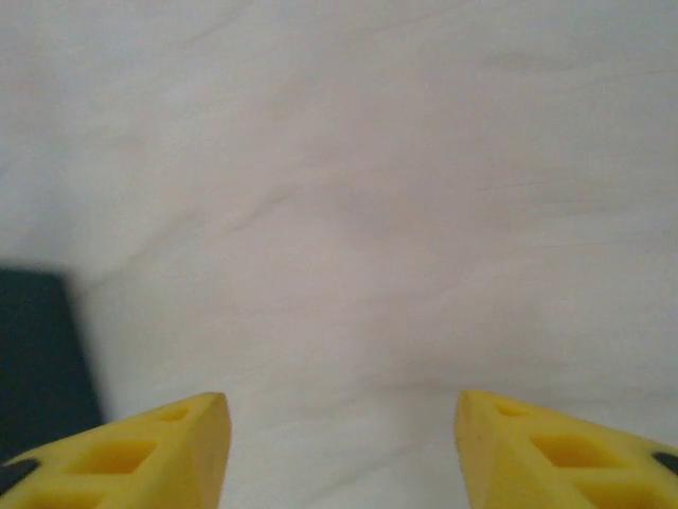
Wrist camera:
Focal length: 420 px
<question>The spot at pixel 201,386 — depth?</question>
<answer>Around 23.0 cm.</answer>
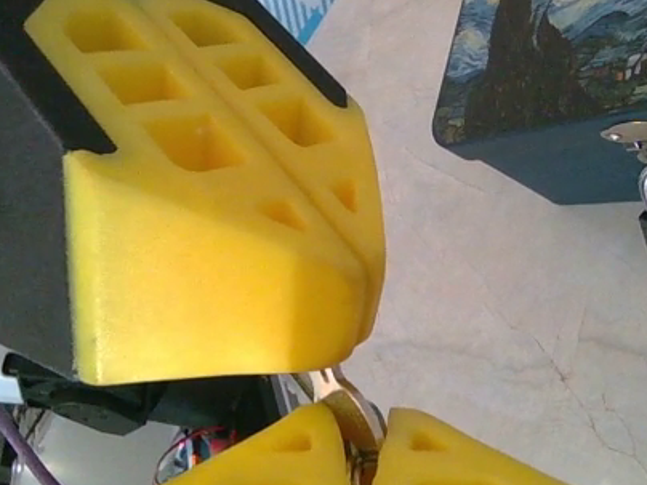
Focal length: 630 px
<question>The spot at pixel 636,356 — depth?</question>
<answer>Around 23.0 cm.</answer>
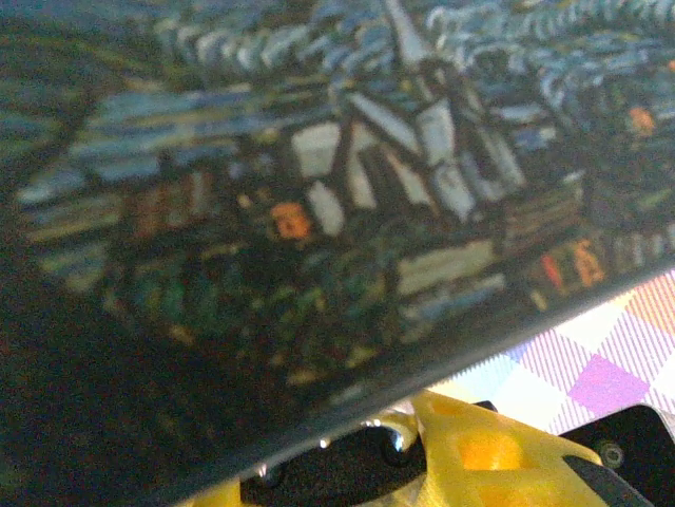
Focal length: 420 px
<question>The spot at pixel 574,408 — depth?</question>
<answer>Around 67.7 cm.</answer>
